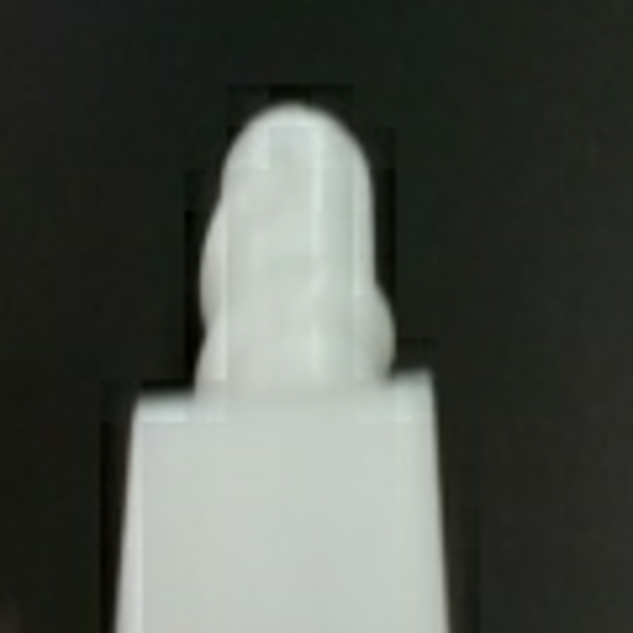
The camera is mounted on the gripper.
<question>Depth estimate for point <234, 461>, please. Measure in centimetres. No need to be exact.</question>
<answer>8 centimetres</answer>
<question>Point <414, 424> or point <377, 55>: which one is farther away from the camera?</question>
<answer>Point <377, 55></answer>
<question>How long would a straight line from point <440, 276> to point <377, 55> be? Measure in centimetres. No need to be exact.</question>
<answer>3 centimetres</answer>
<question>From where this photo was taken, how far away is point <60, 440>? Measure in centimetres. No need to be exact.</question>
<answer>12 centimetres</answer>
